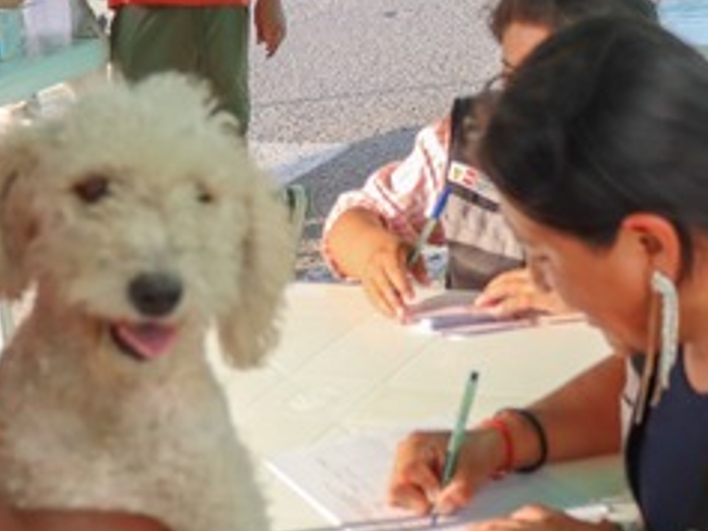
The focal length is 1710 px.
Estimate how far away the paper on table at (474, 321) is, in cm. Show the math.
Endpoints: (407, 318), (573, 318)
Real span ≈ 24.9 cm
Span in pixels = 573 - 407 = 166 px
Depth = focal length × real span / span in pixels = 1710 × 24.9 / 166 = 256.5 cm
